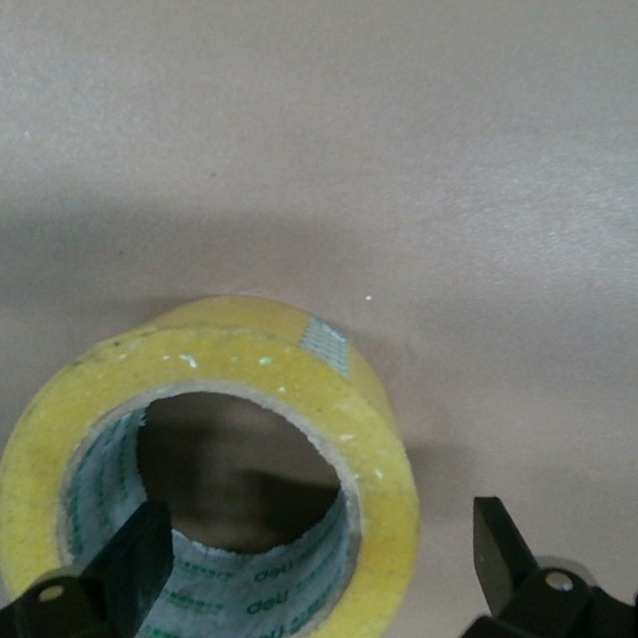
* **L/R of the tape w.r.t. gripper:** left
